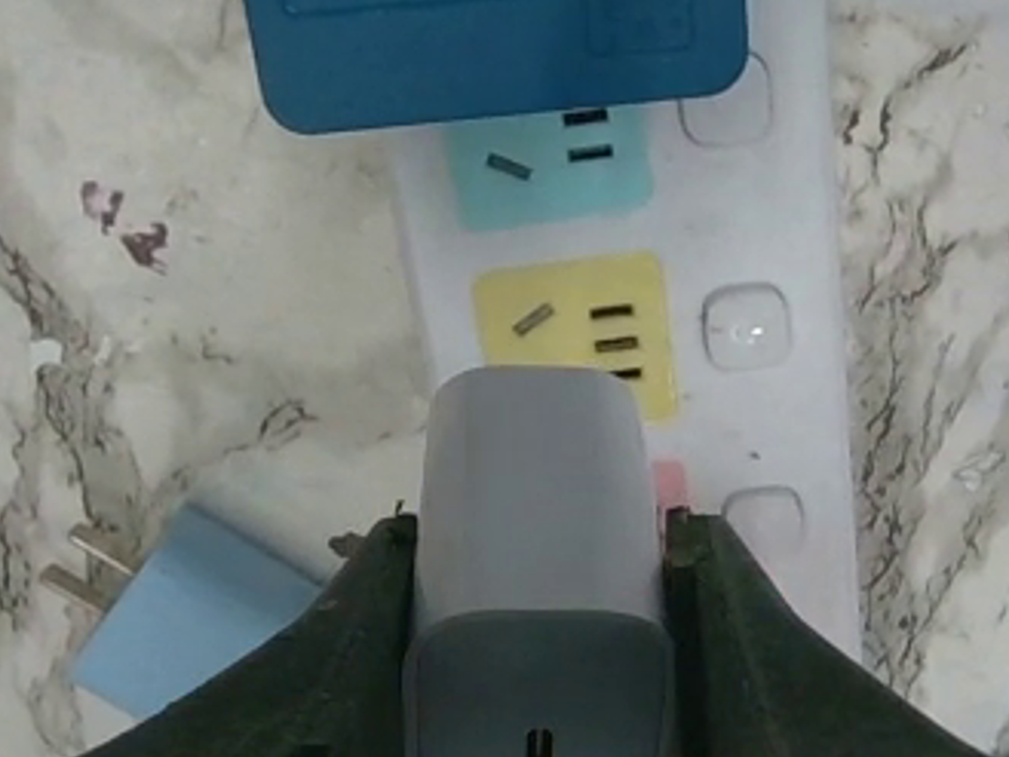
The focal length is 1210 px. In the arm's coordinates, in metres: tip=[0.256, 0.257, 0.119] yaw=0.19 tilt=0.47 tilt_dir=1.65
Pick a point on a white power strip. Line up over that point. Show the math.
White power strip: pixel (743, 209)
Spot straight below the gripper: (572, 542)
Error right in the picture ≈ 0.033 m
Error up in the picture ≈ 0.021 m
Picture right, in the arm's axes = (cos(yaw), sin(yaw)) = (cos(0.19), sin(0.19)) = (0.982, 0.189)
Picture up, in the arm's axes = (-sin(yaw), cos(yaw)) = (-0.189, 0.982)
Move = error right × picture right + error up × picture up = 0.033 × (0.982, 0.189) + 0.021 × (-0.189, 0.982) = (0.028, 0.027) m
Target = tip + move = (0.256, 0.257) + (0.028, 0.027) = (0.284, 0.284) m
Length of the move = √(0.028² + 0.027²) = 0.039 m
Lined up before moving (within 0.02 m)? 0.039 ≥ 0.02, so no
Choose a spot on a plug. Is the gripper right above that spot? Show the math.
Plug: pixel (191, 608)
Spot straight below the gripper: (572, 542)
Error right in the picture ≈ -0.078 m
Error up in the picture ≈ -0.060 m
Picture right, in the arm's axes = (cos(yaw), sin(yaw)) = (cos(0.19), sin(0.19)) = (0.982, 0.189)
Picture up, in the arm's axes = (-sin(yaw), cos(yaw)) = (-0.189, 0.982)
Move = error right × picture right + error up × picture up = -0.078 × (0.982, 0.189) + (-0.060) × (-0.189, 0.982) = (-0.065, -0.074) m
Target = tip + move = (0.256, 0.257) + (-0.065, -0.074) = (0.191, 0.183) m
Length of the move = √((-0.065)² + (-0.074)²) = 0.098 m
Lined up (within 0.02 m)? 0.098 ≥ 0.02, so no
